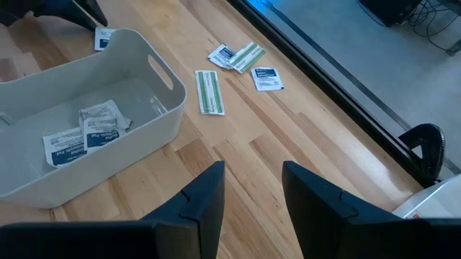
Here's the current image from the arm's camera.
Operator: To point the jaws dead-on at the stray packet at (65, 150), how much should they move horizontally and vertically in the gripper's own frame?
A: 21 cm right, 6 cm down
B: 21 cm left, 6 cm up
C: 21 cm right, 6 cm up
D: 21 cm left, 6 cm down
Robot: D
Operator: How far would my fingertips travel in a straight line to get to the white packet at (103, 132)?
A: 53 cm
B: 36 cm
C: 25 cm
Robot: C
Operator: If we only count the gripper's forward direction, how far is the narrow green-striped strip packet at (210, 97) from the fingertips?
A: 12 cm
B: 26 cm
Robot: B
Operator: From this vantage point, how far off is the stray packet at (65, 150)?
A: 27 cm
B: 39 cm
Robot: A
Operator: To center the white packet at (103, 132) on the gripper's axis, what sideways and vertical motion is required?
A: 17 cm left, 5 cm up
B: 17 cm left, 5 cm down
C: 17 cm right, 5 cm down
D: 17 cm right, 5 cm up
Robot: B
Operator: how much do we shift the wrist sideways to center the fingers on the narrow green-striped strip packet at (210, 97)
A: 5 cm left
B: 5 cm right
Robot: A
